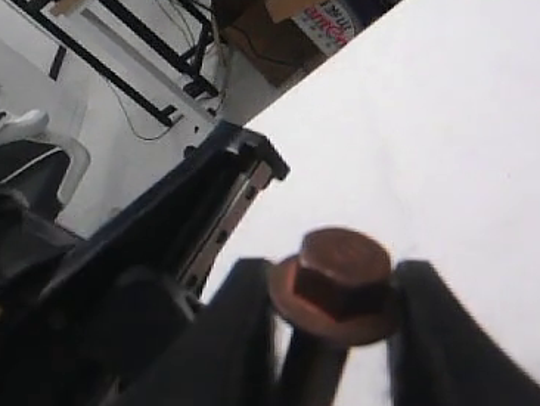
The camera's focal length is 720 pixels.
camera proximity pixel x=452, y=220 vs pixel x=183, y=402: pixel x=183, y=402
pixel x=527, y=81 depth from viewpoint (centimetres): 48.6
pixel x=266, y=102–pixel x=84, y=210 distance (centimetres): 89.1
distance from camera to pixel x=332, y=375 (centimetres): 11.3
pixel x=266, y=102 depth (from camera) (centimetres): 244.9
